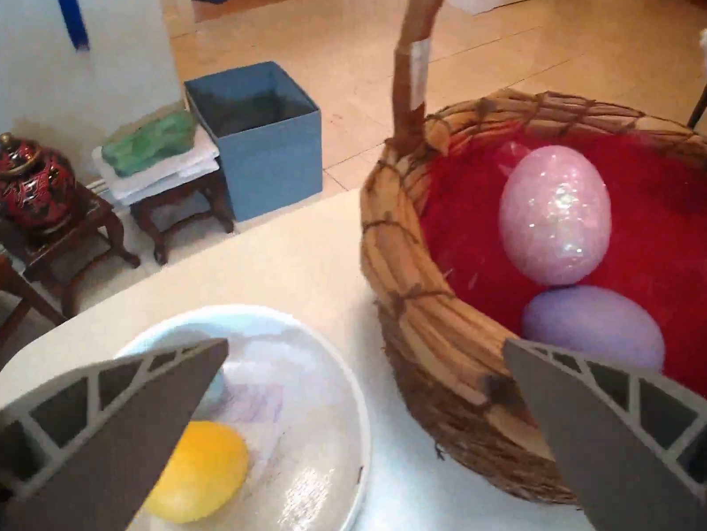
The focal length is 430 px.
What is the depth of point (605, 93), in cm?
217.4
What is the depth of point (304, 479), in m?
0.19
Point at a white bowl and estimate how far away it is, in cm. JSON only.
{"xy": [307, 510], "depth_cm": 17.1}
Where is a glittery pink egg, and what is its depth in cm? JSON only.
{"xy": [554, 204], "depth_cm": 15.1}
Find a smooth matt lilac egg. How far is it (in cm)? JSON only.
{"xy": [595, 326], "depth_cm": 14.0}
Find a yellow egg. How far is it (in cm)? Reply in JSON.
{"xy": [201, 471], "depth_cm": 17.0}
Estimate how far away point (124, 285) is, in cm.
118.0
